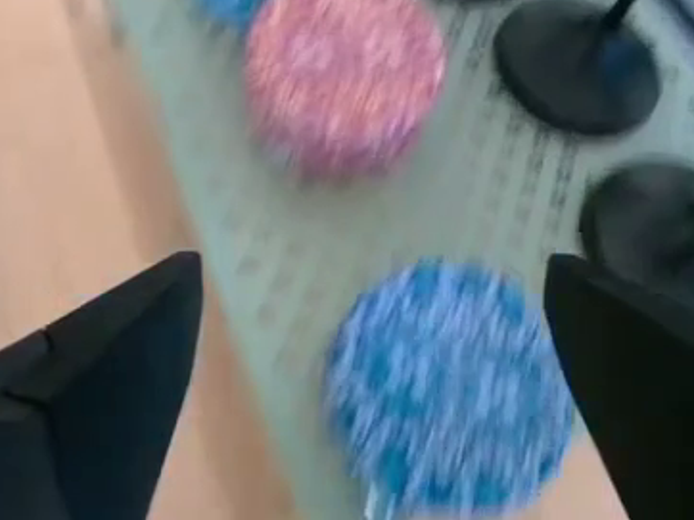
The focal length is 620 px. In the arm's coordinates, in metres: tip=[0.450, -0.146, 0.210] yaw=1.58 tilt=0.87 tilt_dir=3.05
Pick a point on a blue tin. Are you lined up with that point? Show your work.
Blue tin: pixel (451, 380)
Spot straight below the gripper: (341, 351)
Error right in the image ≈ 0.026 m
Error up in the image ≈ -0.008 m
Image right, in the arm's axes = (cos(yaw), sin(yaw)) = (cos(1.58), sin(1.58)) = (-0.009, 1.000)
Image up, in the arm's axes = (-sin(yaw), cos(yaw)) = (-1.000, -0.009)
Move = error right · image right + error up · image up = 0.026 · (-0.009, 1.000) + (-0.008) · (-1.000, -0.009) = (0.008, 0.026) m
New position = tip + move = (0.450, -0.146) + (0.008, 0.026) = (0.458, -0.120) m
Length of the move = √(0.008² + 0.026²) = 0.027 m
Lined up (within 0.02 m)? 0.027 ≥ 0.02, so no
